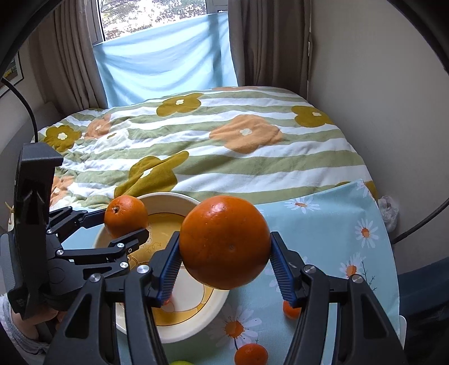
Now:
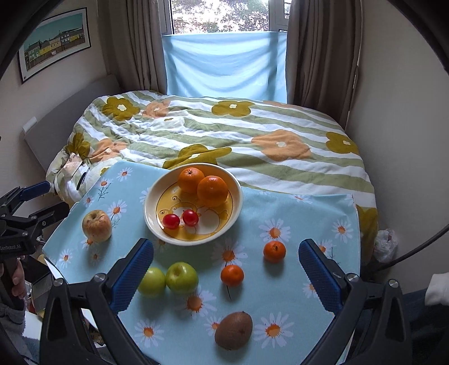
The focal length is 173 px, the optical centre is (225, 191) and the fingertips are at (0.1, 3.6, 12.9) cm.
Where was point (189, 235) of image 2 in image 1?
[166, 316]
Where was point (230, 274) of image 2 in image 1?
[249, 360]
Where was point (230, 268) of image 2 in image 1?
[246, 351]
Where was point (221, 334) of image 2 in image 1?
out of view
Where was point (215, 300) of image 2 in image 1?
out of view
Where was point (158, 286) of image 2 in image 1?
out of view
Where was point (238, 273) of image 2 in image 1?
[259, 357]
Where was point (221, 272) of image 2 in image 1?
[234, 359]
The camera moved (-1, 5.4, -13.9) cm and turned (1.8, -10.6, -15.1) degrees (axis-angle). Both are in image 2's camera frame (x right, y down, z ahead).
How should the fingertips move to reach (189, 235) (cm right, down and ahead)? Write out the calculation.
In image 1: (166, 316)
Lens distortion: too large to triangulate
Estimated depth ≈ 30.9 cm
Right of the camera ≈ -6.6 cm
Down from the camera ≈ 8.1 cm
Offset = (right, down, depth) − fingertips = (-6.6, 8.1, 30.9) − (0.1, 3.6, 12.9) = (-6.7, 4.5, 18.0) cm
Between the fingers? no
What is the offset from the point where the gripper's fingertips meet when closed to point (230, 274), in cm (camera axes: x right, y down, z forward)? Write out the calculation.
In image 1: (249, 360)
Lens distortion: too large to triangulate
Estimated depth ≈ 23.9 cm
Right of the camera ≈ 0.8 cm
Down from the camera ≈ 12.5 cm
Offset = (right, down, depth) − fingertips = (0.8, 12.5, 23.9) − (0.1, 3.6, 12.9) = (0.7, 8.9, 11.0) cm
Between the fingers? no
